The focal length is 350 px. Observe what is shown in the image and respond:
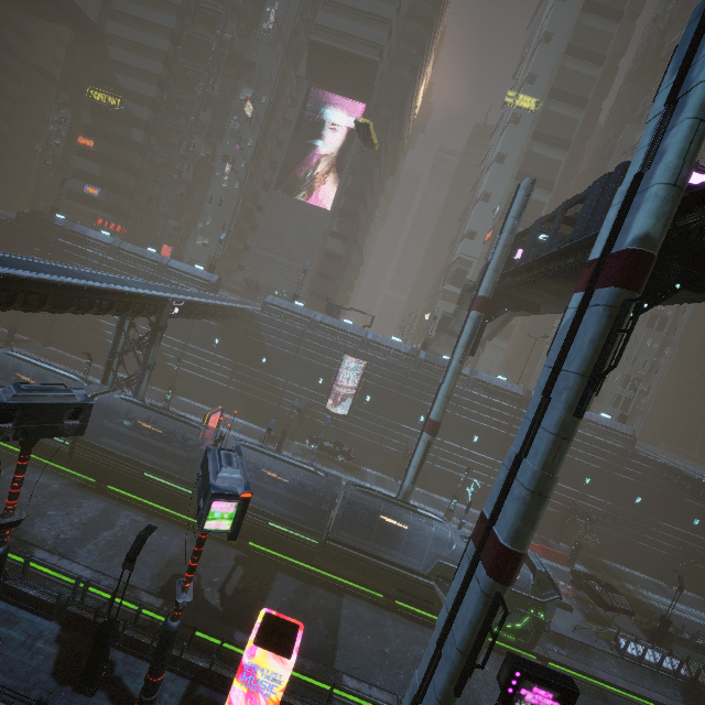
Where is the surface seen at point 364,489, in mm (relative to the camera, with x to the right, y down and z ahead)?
(718, 8517, 21891)

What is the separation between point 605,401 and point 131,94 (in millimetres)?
78310

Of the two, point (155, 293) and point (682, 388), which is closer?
point (155, 293)

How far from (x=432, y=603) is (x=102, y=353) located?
41027mm

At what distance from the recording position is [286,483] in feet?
75.6

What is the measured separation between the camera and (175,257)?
5147 cm

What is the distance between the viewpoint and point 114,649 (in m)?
13.4

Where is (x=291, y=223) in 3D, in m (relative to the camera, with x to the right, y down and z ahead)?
(-8.37, -17.72, 48.25)

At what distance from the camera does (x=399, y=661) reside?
18.5 metres

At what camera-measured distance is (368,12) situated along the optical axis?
1687 inches

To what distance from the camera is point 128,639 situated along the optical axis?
1343 cm

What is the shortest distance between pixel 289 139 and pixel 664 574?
67.4 meters

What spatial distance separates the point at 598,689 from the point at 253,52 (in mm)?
73084

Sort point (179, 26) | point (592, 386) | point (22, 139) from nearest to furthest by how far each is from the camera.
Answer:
1. point (592, 386)
2. point (179, 26)
3. point (22, 139)

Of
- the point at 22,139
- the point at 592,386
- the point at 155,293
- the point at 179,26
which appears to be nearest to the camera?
the point at 592,386

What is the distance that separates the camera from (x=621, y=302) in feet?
31.2

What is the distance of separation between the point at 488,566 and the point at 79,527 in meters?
21.4

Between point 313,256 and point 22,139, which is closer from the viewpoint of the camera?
point 313,256

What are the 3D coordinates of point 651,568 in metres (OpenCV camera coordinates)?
(31.60, 22.87, 37.25)

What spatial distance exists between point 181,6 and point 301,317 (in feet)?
149

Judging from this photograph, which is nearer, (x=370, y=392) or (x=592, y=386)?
(x=592, y=386)

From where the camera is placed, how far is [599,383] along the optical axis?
387 inches

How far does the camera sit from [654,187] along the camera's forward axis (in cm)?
938
